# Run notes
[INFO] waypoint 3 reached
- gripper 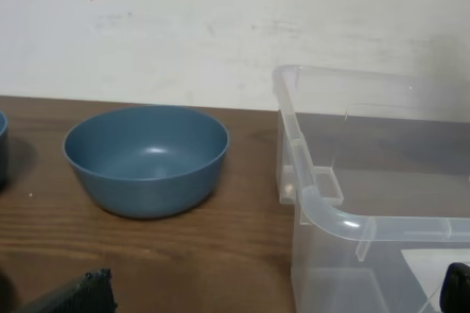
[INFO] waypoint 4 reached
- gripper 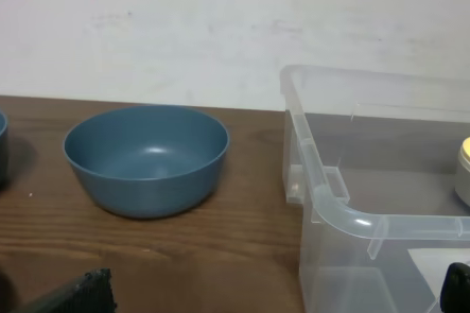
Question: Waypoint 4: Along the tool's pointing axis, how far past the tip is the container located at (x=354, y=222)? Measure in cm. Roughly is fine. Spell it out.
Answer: eight centimetres

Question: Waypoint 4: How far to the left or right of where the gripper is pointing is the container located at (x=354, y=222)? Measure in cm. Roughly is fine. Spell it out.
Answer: four centimetres right

